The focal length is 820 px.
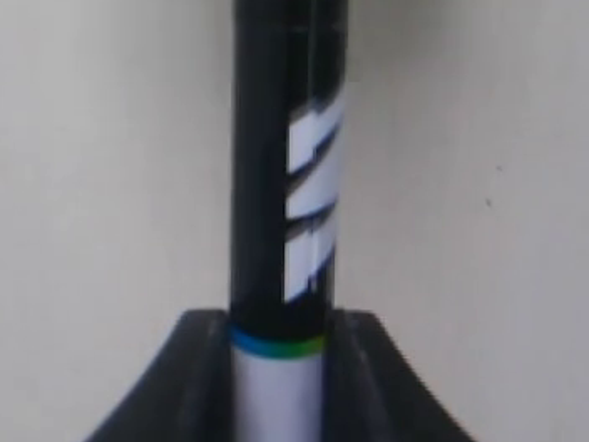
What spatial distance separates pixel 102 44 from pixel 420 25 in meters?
0.066

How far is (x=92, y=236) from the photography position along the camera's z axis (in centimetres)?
18.8

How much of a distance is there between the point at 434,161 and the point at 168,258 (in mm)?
64

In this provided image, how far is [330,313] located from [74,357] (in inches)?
4.46

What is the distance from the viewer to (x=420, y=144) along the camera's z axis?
0.548ft

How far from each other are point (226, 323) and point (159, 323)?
8.9 cm

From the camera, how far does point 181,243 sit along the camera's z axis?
0.608ft

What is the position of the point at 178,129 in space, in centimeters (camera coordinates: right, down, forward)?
(-2.5, -2.0, 17.5)

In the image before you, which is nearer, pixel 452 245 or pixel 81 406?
pixel 452 245

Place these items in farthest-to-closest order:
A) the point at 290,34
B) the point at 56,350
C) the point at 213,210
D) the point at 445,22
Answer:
1. the point at 56,350
2. the point at 213,210
3. the point at 445,22
4. the point at 290,34

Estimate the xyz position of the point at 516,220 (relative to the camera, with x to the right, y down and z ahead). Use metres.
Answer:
(0.045, 0.000, 0.170)

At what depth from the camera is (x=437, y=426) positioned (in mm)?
88

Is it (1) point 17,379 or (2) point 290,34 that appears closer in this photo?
(2) point 290,34

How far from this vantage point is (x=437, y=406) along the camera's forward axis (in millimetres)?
92

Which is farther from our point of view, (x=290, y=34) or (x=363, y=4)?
(x=363, y=4)

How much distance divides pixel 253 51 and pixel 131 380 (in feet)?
0.424

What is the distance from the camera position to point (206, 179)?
178mm

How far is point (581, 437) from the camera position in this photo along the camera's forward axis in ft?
0.612

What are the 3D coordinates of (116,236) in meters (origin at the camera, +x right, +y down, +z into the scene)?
(-0.041, 0.004, 0.187)

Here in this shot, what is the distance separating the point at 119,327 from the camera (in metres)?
0.196

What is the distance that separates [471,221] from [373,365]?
0.078 m

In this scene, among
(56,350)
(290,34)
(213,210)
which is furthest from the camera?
(56,350)

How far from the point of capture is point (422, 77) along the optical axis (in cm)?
16.1
